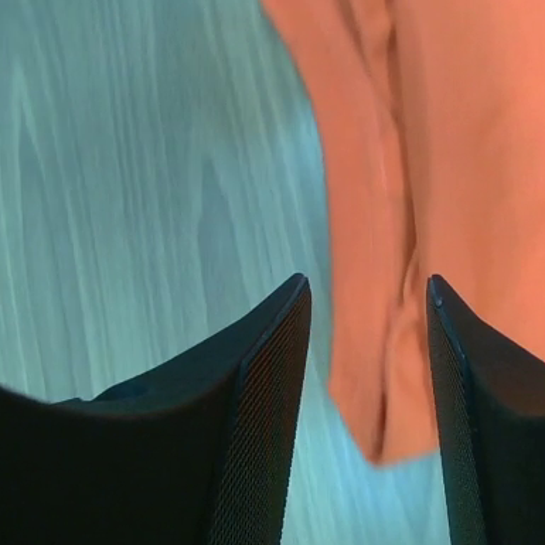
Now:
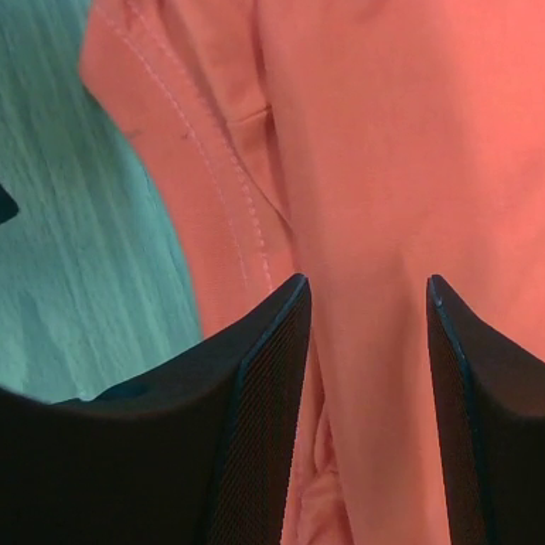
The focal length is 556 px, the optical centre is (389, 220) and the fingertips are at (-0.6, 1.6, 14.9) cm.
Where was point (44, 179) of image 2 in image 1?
[226, 74]
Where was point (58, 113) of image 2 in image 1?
[240, 29]
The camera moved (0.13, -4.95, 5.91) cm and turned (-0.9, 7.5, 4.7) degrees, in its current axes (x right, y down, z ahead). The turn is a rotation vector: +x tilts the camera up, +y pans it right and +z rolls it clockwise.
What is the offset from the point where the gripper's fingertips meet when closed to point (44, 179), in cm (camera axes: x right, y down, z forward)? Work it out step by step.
Match in image 1: (226, 74)
Lens distortion: small
Corrected for the turn = (226, 74) rotated by (0.9, -7.5, -4.7) degrees = (130, 75)
Parallax in y = 75 - 179 = -104 px
Pixels from centre = 75 - 220 = -145 px
Depth = (focal length · move down - pixels from centre · move ahead) / parallax = (556 · (-4.95) - (-145) · 5.91) / (-104) = (-2752.2 - (-856.95)) / (-104) = -1895.25 / (-104) = 18.2 cm
Right of the camera = (x - centre x) · depth / focal length = (44 - 389) · 18.2 / 556 = -11.3 cm
Down from the camera = (y - centre y) · depth / focal length = (179 - 220) · 18.2 / 556 = -1.3 cm
Offset = (right, down, depth) - fingertips = (-11.3, -1.3, 18.2) - (-0.6, 1.6, 14.9) = (-10.7, -2.9, 3.3) cm
If I closed now, would that point be between the fingertips? no
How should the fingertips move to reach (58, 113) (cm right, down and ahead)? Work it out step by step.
Match in image 1: (240, 29)
Lens distortion: small
Corrected for the turn = (240, 29) rotated by (0.9, -7.5, -4.7) degrees = (141, 26)
Parallax in y = 26 - 113 = -87 px
Pixels from centre = 26 - 220 = -194 px
Depth = (focal length · move down - pixels from centre · move ahead) / parallax = (556 · (-4.95) - (-194) · 5.91) / (-87) = (-2752.2 - (-1146.54)) / (-87) = -1605.66 / (-87) = 18.5 cm
Right of the camera ≈ -11.2 cm
Down from the camera ≈ -3.6 cm
Offset = (right, down, depth) - fingertips = (-11.2, -3.6, 18.5) - (-0.6, 1.6, 14.9) = (-10.6, -5.2, 3.6) cm
If I closed now, would that point be between the fingertips? no
